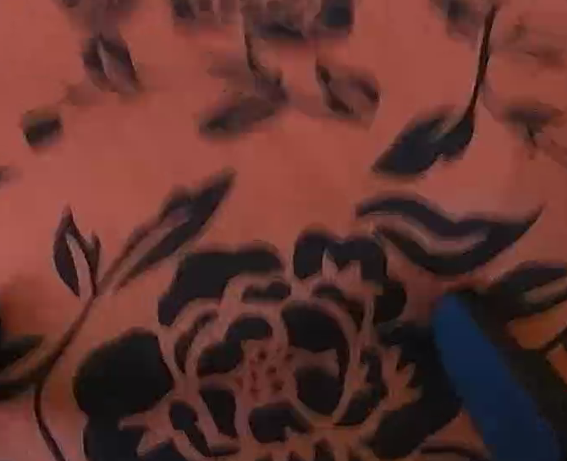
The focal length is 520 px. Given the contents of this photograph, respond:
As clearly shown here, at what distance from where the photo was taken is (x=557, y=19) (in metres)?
0.15

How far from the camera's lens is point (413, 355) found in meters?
0.10

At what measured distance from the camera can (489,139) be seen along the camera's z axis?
0.12 meters

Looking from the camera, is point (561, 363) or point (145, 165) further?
point (145, 165)

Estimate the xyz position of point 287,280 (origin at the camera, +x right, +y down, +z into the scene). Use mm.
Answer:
(1, 10, 103)

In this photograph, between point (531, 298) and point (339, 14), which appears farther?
point (339, 14)

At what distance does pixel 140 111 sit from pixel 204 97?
0.02 m

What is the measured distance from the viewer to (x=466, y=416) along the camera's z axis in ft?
0.30

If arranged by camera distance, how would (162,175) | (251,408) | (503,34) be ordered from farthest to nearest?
1. (503,34)
2. (162,175)
3. (251,408)

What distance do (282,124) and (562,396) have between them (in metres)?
0.09

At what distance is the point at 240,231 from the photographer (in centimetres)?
10.8

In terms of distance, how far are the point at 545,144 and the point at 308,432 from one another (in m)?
0.09

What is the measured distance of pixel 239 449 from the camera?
0.290 ft

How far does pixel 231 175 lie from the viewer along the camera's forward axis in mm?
116

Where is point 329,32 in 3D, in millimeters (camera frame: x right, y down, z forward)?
(14, -56, 142)

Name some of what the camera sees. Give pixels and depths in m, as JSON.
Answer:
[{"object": "orange garment", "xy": [298, 157], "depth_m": 0.118}]

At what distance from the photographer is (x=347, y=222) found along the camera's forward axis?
0.358 ft
